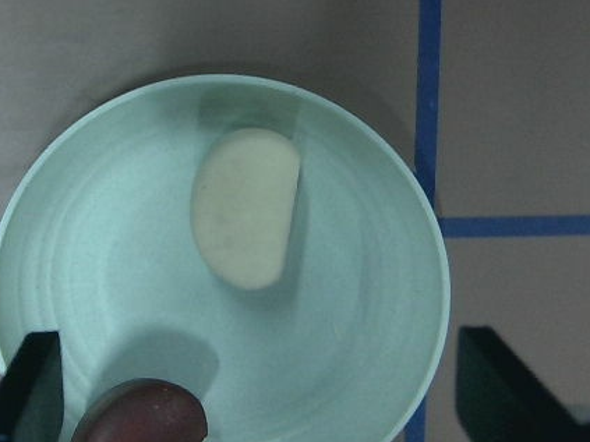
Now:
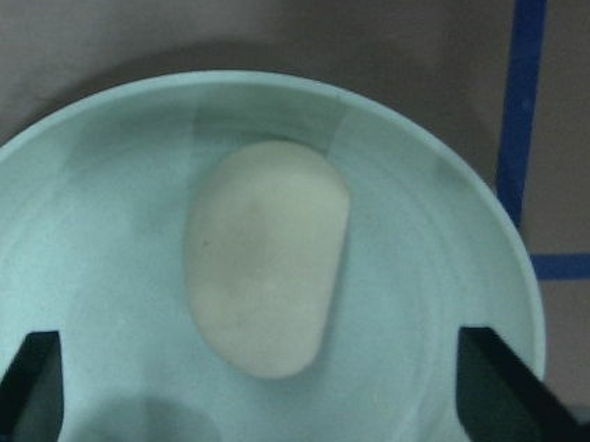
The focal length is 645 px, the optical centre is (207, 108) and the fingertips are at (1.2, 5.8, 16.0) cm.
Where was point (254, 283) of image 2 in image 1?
[237, 215]
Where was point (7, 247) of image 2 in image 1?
[67, 207]
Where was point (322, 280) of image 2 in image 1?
[285, 216]
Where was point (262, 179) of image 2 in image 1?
[243, 148]
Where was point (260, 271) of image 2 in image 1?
[240, 207]
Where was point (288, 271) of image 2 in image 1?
[259, 207]
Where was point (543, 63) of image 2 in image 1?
[441, 76]
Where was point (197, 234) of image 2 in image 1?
[200, 187]
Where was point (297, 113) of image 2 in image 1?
[268, 107]
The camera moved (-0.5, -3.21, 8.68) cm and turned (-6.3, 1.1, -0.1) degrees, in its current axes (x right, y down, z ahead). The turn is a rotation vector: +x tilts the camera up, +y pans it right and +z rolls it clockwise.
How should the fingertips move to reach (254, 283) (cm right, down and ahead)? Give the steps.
Match in image 1: (237, 215)
Lens distortion: small
With the camera's turn undone = (237, 215) rotated by (6.3, -1.1, 0.1) degrees = (224, 143)
Shift in y = 143 - 283 = -140 px
Pixels from centre = 143 - 108 = 35 px
Depth = (focal length · move down - pixels from centre · move ahead) / shift = (645 · (-3.21) - 35 · 8.68) / (-140) = (-2070.45 - 303.8) / (-140) = -2374.25 / (-140) = 17.0 cm
Right of the camera = (x - centre x) · depth / focal length = (254 - 207) · 17.0 / 645 = 1.2 cm
Down from the camera = (y - centre y) · depth / focal length = (283 - 108) · 17.0 / 645 = 4.6 cm
Offset = (right, down, depth) - fingertips = (1.2, 4.6, 17.0) - (1.2, 5.8, 16.0) = (0.0, -1.2, 1.0) cm
Is that point where the fingertips would close? maybe
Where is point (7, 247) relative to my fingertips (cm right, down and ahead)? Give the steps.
Match in image 1: (67, 207)
Lens distortion: small
With the camera's turn undone = (67, 207) rotated by (6.3, -1.1, 0.1) degrees = (55, 135)
Shift in y = 135 - 247 = -112 px
Pixels from centre = 135 - 108 = 27 px
Depth = (focal length · move down - pixels from centre · move ahead) / shift = (645 · (-3.21) - 27 · 8.68) / (-112) = (-2070.45 - 234.36) / (-112) = -2304.81 / (-112) = 20.6 cm
Right of the camera = (x - centre x) · depth / focal length = (7 - 207) · 20.6 / 645 = -6.4 cm
Down from the camera = (y - centre y) · depth / focal length = (247 - 108) · 20.6 / 645 = 4.4 cm
Offset = (right, down, depth) - fingertips = (-6.4, 4.4, 20.6) - (1.2, 5.8, 16.0) = (-7.6, -1.4, 4.6) cm
Is that point where the fingertips would close? no
